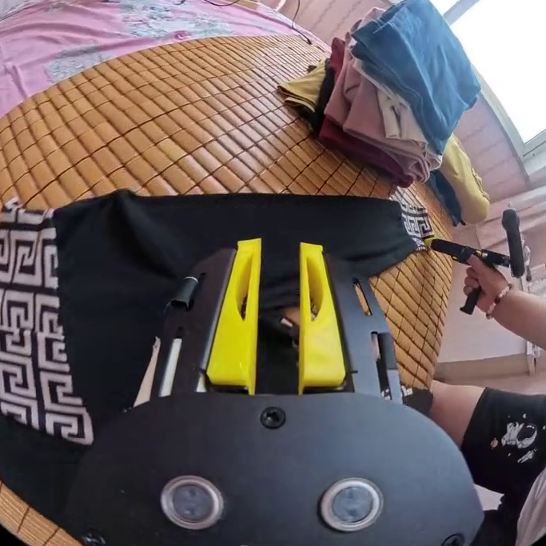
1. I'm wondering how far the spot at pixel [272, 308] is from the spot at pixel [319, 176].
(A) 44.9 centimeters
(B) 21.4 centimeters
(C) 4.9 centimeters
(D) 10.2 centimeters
B
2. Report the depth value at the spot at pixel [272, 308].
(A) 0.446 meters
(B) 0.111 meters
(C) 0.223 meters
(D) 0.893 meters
C
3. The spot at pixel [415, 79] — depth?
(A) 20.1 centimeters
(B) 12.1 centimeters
A
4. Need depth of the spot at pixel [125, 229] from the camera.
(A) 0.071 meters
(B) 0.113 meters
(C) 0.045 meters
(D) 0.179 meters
D
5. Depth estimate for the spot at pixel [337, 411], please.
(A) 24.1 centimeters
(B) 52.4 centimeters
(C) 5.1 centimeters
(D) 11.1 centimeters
C
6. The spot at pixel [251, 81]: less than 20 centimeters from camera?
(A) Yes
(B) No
B
